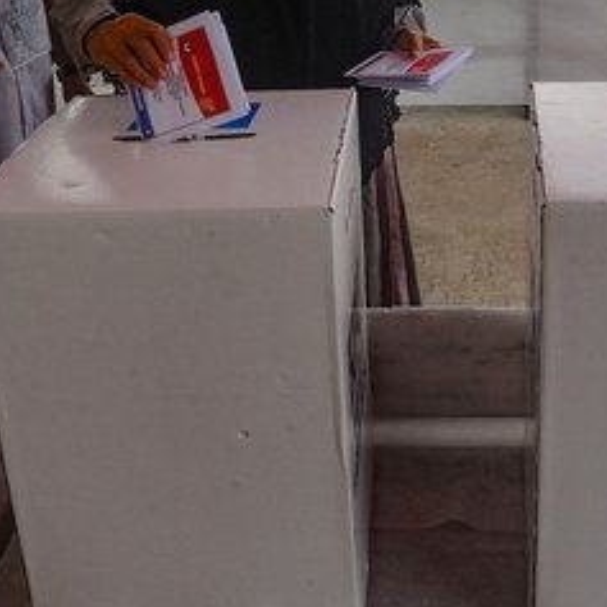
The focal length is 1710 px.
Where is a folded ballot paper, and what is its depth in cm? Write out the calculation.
Location: (411, 67)
Edge pixels: (347, 75), (472, 52)
Size in pixels = √((472 − 347)² + (75 − 52)²) = 127 px
Actual size ≈ 16.6 cm
Depth = focal length × actual size ÷ size in pixels = 1710 × 16.6 ÷ 127 = 223.5 cm
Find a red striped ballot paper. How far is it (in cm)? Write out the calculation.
Location: (193, 83)
Edge pixels: (162, 139), (224, 26)
Size in pixels = √((224 − 162)² + (139 − 26)²) = 129 px
Actual size ≈ 14.2 cm
Depth = focal length × actual size ÷ size in pixels = 1710 × 14.2 ÷ 129 = 188.2 cm
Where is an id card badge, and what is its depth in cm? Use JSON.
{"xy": [19, 14], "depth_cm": 281.1}
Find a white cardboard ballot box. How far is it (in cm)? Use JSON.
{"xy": [183, 377], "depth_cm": 175.4}
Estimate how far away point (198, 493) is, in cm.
179.7
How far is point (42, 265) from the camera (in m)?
1.727
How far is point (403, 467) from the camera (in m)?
2.105
